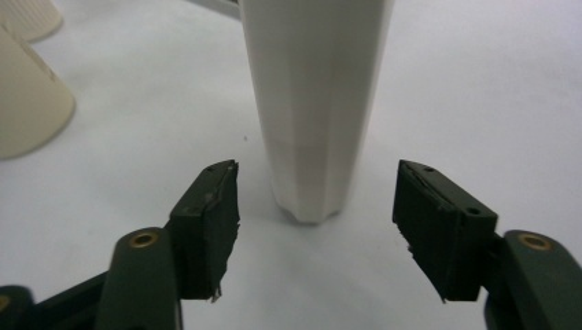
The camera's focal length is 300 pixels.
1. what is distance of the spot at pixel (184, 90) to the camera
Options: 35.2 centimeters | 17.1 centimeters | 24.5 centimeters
24.5 centimeters
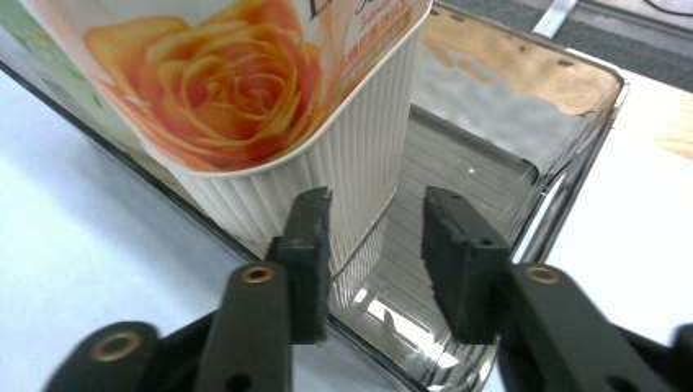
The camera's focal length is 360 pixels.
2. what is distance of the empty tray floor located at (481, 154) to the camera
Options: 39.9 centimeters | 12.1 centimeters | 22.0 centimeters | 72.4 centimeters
22.0 centimeters
